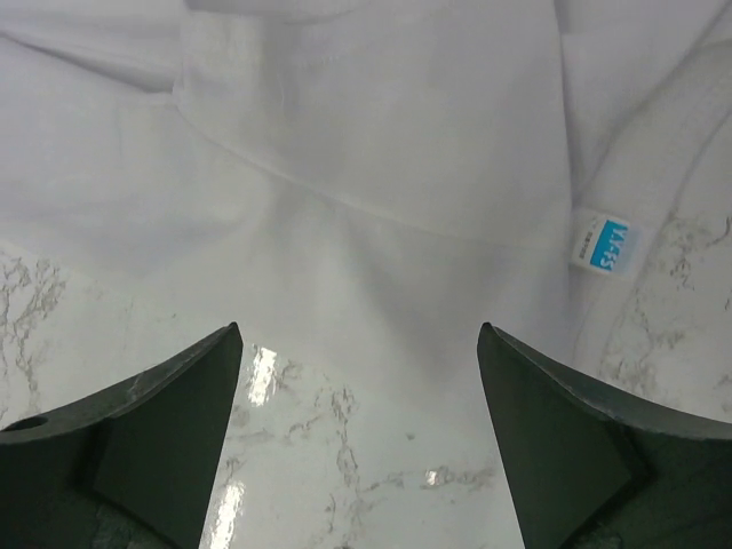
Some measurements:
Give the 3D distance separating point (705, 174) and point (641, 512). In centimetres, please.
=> About 17.5 cm
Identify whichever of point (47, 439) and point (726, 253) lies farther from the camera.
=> Point (726, 253)
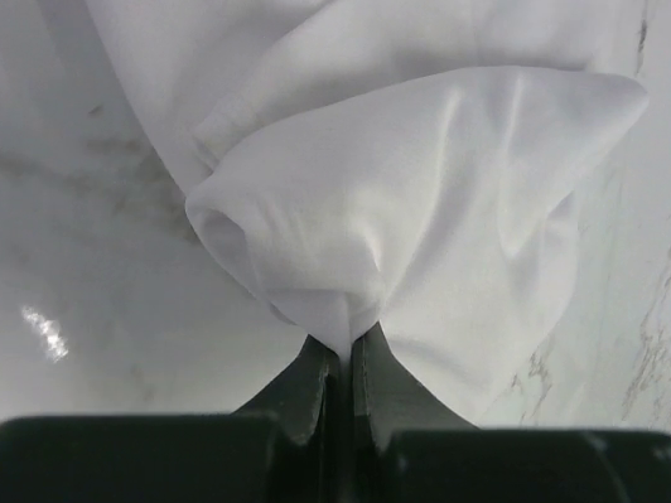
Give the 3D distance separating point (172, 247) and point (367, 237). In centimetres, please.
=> About 7.0 cm
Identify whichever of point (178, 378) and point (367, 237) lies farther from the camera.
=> Point (178, 378)
